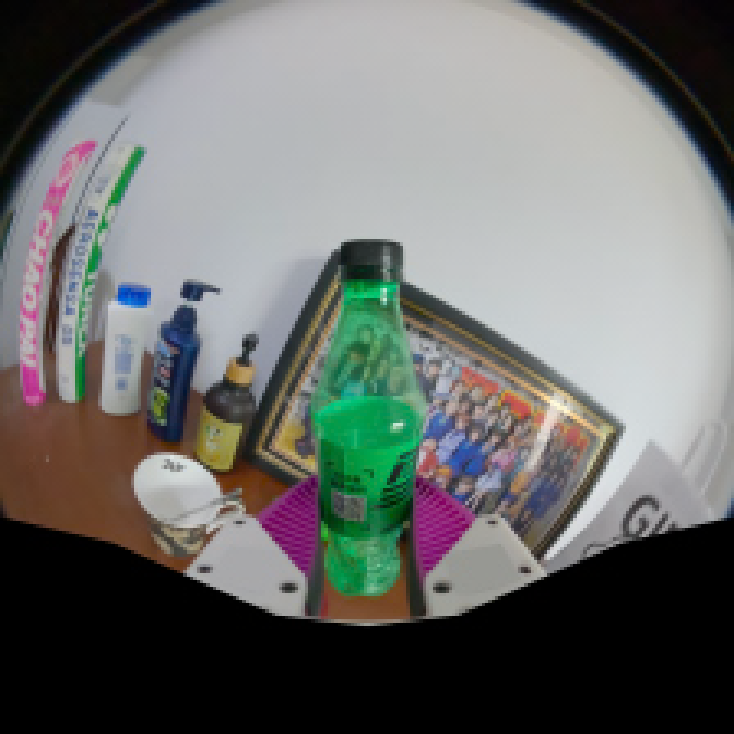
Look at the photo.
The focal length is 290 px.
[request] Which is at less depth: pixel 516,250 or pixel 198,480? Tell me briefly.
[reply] Closer: pixel 198,480
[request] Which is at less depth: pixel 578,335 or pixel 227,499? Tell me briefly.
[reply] Closer: pixel 227,499
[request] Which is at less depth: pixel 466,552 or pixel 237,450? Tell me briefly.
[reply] Closer: pixel 466,552
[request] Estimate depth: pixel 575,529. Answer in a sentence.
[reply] Its depth is about 17.7 in.
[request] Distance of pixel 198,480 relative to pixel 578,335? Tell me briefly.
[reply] Close to 24.5 in.
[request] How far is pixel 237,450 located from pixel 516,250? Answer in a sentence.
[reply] They're about 21.2 in apart.
